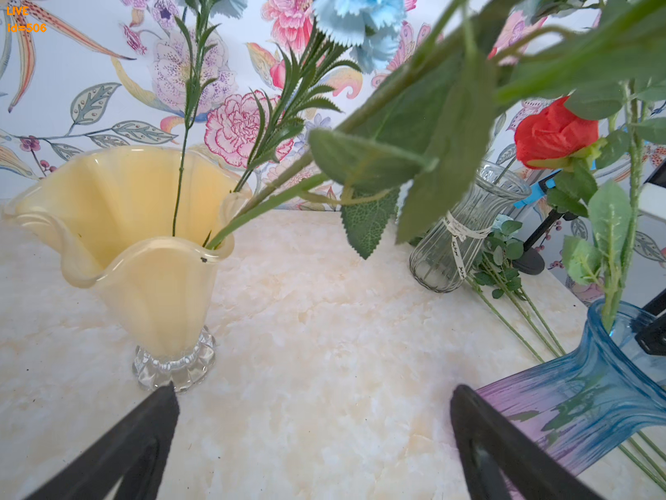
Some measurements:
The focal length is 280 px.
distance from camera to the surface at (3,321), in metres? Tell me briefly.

Roughly 0.306 metres from the viewpoint.

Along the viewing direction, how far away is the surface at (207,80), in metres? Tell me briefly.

Roughly 0.404 metres from the viewpoint.

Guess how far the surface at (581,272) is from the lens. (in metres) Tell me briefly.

Estimated at 0.245 metres.

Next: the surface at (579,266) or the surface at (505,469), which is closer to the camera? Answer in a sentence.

It's the surface at (505,469).

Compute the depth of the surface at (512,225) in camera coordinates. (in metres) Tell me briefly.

Roughly 0.651 metres.

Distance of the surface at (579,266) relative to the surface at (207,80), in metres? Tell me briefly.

Looks like 0.491 metres.

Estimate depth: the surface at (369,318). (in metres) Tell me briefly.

Approximately 0.458 metres.

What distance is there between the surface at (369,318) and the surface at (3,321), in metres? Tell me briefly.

About 0.472 metres, straight-line.

